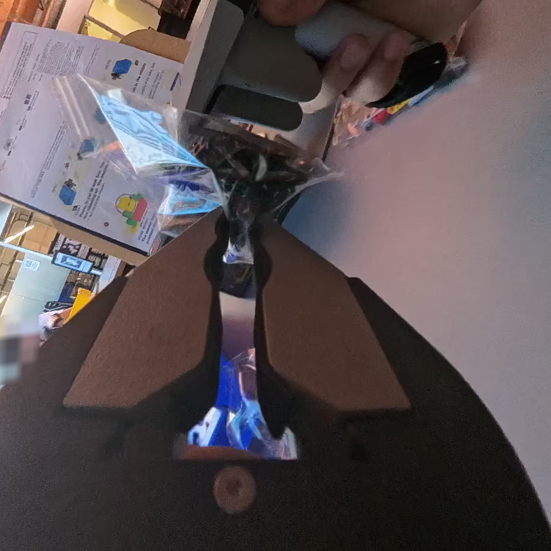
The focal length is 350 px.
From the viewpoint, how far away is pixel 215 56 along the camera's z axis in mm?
136

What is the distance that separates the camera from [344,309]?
0.088 m

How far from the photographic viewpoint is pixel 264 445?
28.3cm

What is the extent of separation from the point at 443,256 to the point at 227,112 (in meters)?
0.159

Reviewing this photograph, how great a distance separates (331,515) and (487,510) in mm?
24

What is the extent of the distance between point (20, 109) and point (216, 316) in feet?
2.137

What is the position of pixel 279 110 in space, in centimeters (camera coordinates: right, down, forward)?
(0.1, -8.9, 18.1)

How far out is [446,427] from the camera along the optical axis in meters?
0.067

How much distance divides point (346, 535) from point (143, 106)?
13.7 centimetres

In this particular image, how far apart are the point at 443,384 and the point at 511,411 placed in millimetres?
138

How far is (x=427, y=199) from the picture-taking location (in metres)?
0.257

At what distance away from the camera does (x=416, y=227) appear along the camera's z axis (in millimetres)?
257

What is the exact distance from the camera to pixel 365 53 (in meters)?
0.174

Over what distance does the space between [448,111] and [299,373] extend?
0.268 metres

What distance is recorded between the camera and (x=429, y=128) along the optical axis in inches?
10.79

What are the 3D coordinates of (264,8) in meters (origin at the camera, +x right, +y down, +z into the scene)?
(-0.005, -0.119, 0.146)

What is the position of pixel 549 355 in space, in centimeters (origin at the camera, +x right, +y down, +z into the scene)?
(12.1, 3.4, 17.7)

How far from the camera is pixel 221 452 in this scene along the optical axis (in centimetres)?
27.5
